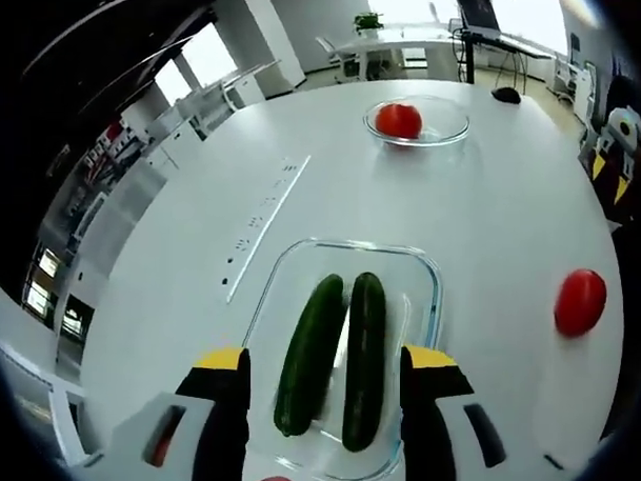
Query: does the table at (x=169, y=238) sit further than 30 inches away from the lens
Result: no
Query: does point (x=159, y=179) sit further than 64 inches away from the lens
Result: no
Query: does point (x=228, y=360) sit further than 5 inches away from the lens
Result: no
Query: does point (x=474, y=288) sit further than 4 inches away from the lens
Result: yes
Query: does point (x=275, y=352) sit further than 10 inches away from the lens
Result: no
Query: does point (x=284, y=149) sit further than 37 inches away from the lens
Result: no
